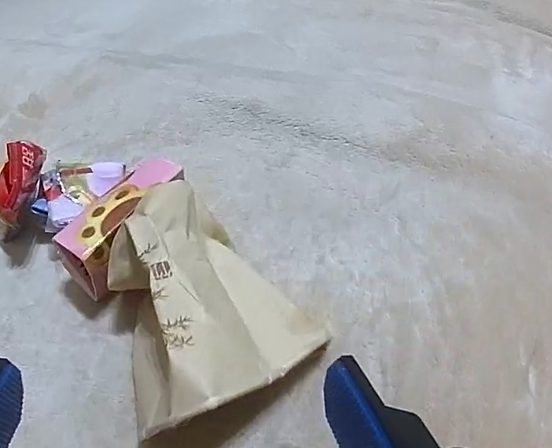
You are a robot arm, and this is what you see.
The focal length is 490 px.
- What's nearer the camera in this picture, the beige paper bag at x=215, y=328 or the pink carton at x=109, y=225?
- the beige paper bag
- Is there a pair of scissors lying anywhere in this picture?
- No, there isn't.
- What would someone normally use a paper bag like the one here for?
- Holding or carrying small items
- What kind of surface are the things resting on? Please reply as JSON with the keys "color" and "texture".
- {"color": "pale cream-grey", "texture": "soft, fabric-like"}
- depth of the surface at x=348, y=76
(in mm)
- around 328 mm
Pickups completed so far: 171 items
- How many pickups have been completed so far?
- 171 items
